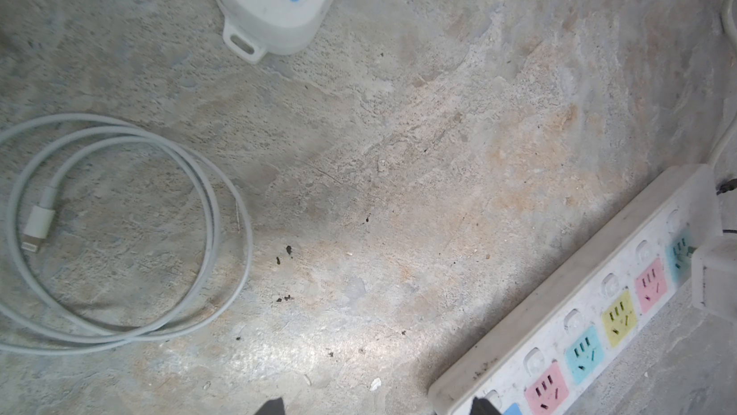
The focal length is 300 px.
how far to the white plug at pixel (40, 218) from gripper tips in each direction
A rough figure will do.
left by 14 centimetres, up by 4 centimetres, forward by 5 centimetres

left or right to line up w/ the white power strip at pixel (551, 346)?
right

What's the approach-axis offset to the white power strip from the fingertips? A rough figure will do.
roughly 10 centimetres

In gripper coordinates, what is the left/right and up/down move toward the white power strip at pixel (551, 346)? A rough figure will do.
right by 12 centimetres, down by 7 centimetres

